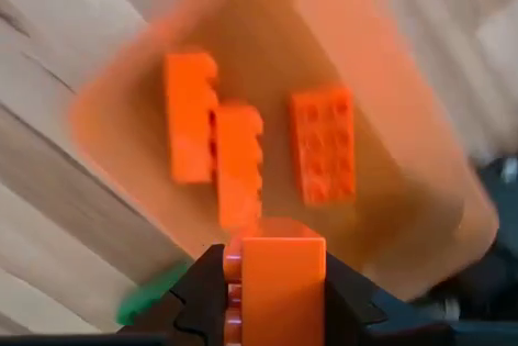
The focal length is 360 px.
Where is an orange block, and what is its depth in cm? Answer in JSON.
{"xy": [321, 108], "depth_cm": 19.0}
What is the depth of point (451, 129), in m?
0.223
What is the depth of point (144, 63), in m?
0.196
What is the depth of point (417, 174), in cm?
23.4
